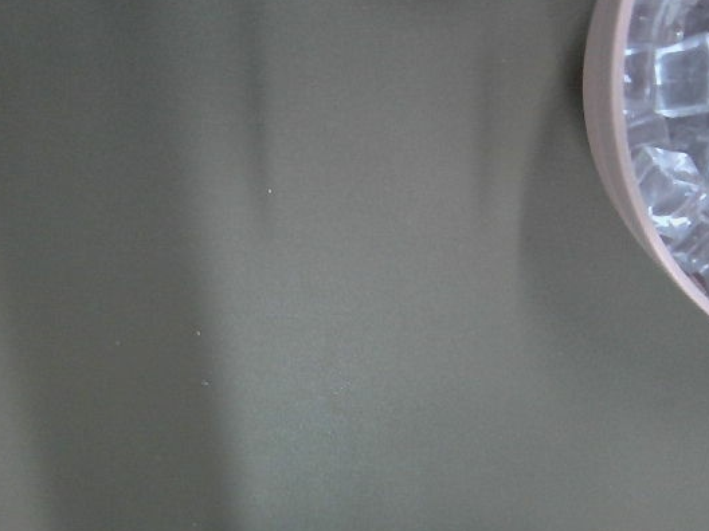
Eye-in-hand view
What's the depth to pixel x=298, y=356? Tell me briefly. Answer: Relative to the camera, pixel x=298, y=356 sits at a depth of 29.4 cm.
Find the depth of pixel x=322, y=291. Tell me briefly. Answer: From where the picture was taken, pixel x=322, y=291 is about 28.7 cm away.
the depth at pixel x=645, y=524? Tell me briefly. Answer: The distance between the lens and pixel x=645, y=524 is 32.4 cm.
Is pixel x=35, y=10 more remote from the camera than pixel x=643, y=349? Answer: no
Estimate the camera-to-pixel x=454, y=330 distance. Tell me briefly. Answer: Relative to the camera, pixel x=454, y=330 sits at a depth of 29.4 cm.
